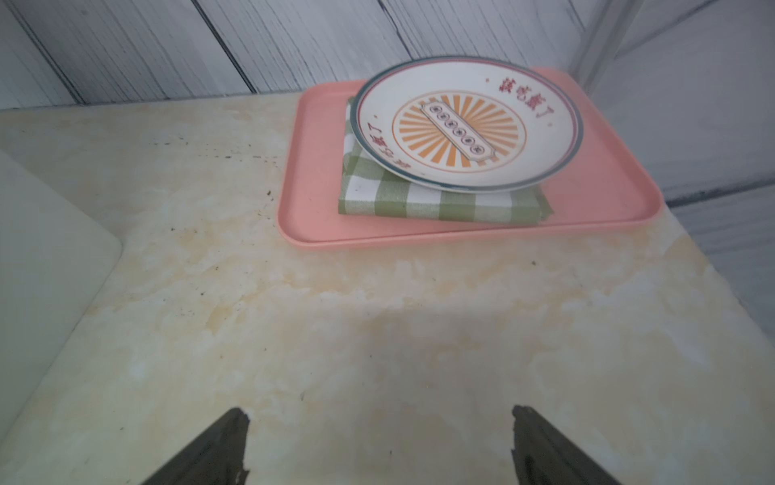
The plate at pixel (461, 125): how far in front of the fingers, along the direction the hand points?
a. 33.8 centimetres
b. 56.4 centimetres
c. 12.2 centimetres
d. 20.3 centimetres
d.
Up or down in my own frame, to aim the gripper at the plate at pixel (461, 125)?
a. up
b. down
a.
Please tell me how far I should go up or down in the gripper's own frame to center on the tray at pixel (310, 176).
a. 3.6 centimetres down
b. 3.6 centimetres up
b.
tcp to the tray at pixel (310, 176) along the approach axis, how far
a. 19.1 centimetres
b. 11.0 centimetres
a.
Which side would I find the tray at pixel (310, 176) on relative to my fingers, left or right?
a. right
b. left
b.
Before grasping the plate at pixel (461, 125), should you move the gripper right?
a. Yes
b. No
a.
